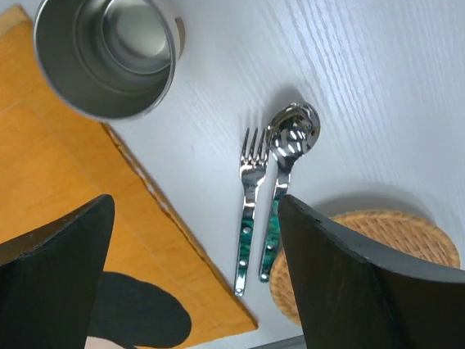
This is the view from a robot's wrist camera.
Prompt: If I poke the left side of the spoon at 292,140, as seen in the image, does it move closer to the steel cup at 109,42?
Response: No.

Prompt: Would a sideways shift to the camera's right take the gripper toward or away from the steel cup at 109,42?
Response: Away from.

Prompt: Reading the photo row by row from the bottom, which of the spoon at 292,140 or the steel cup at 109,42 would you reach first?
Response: The spoon.

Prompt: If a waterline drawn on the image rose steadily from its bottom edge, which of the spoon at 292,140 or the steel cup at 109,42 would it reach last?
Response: The steel cup.

